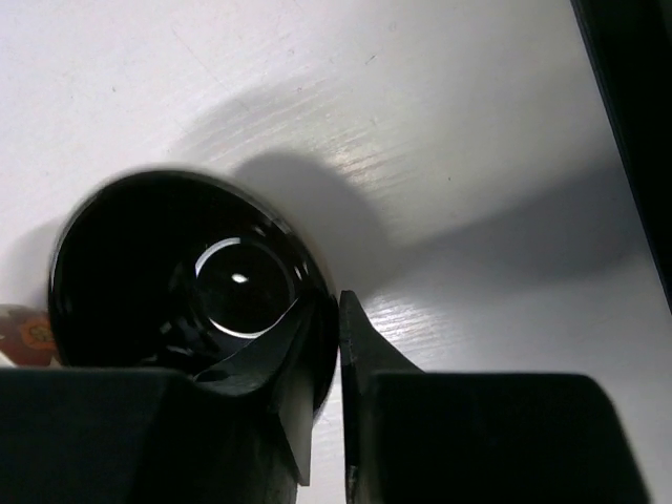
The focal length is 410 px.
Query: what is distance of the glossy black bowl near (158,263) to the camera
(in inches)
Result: 7.0 in
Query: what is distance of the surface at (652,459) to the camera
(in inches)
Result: 6.7 in
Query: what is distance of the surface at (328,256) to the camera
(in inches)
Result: 7.3 in
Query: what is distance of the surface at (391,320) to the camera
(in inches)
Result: 7.3 in
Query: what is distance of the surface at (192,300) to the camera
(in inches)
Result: 7.6 in
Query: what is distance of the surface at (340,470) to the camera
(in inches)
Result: 8.2 in
